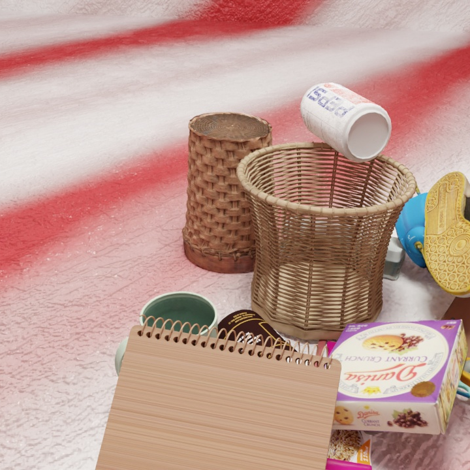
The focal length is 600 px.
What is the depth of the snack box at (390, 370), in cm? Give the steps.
Opposite edges: (330, 357), (467, 357)
Physical size ≈ 14.8 cm
Size in the image = 467 - 330 = 137 px
Distance = focal length · physical size / size in the image = 600 · 14.8 / 137 = 64.8 cm
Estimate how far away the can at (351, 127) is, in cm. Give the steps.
Opposite edges: (302, 97), (386, 145)
Physical size ≈ 13.2 cm
Size in the image = √((386 - 302)² + (145 - 97)²) = 97 px
Distance = focal length · physical size / size in the image = 600 · 13.2 / 97 = 81.6 cm
